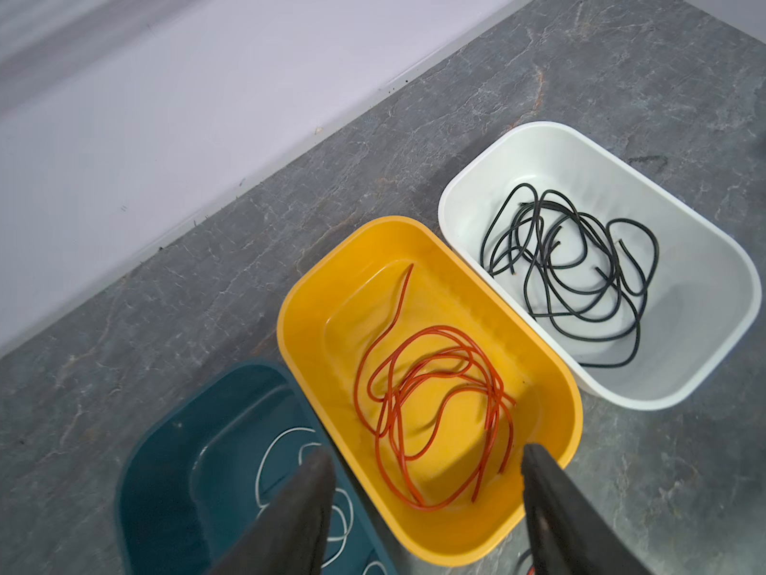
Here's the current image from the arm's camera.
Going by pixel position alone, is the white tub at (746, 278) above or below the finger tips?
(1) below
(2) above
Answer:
2
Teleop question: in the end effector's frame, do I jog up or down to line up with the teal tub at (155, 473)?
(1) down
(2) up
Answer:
1
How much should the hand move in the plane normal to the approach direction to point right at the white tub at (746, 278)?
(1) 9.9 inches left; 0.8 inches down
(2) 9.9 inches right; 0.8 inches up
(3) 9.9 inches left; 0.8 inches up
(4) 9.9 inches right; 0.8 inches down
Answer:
4
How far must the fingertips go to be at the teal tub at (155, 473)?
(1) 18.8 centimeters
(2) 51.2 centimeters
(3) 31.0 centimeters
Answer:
3
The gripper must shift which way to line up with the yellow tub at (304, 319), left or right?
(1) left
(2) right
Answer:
1
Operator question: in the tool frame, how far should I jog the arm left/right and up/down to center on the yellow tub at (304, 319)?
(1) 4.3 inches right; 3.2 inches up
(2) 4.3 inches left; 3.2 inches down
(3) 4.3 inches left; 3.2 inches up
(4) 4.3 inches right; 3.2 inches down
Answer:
2
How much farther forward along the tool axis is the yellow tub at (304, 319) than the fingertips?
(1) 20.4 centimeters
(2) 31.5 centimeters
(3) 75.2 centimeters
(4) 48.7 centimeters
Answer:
1
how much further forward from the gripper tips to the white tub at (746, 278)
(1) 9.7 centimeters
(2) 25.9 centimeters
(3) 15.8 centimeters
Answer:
3
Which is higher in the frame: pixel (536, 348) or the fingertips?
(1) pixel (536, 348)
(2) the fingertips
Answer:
1
